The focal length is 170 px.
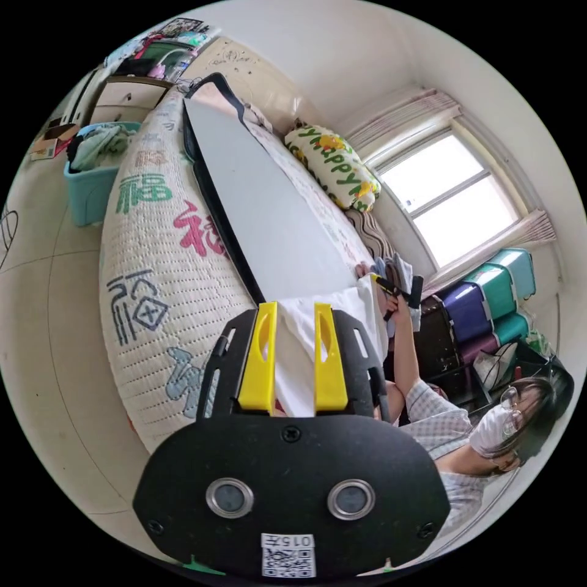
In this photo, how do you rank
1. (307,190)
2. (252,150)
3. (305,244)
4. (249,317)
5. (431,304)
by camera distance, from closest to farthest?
(249,317) < (305,244) < (252,150) < (307,190) < (431,304)

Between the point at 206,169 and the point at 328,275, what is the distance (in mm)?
418

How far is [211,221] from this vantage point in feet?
0.872

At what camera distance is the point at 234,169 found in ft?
1.264

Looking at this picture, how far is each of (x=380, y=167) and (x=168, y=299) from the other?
284.1cm

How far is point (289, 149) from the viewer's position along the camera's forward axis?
1421 mm

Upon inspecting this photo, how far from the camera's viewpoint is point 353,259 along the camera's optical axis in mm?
885

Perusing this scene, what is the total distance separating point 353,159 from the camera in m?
1.355

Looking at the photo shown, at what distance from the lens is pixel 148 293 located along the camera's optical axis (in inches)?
6.03

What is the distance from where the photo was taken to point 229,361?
7.6 centimetres

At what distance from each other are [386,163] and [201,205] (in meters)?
2.732

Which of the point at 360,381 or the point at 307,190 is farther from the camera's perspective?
the point at 307,190

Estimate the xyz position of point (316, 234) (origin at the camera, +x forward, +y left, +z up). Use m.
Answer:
(0.584, -0.076, 0.229)

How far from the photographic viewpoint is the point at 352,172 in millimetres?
1325

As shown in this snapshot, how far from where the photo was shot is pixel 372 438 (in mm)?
42

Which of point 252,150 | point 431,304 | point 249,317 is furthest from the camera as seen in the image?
point 431,304

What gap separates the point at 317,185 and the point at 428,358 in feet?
5.976

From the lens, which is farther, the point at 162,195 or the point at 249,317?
the point at 162,195

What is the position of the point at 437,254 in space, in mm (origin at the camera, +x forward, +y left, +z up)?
(1682, -1802, 567)

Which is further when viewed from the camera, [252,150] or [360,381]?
[252,150]

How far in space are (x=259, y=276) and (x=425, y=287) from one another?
6.360ft

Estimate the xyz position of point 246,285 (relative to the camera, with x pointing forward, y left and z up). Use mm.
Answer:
(259, 75, 20)

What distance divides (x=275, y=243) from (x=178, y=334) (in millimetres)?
270
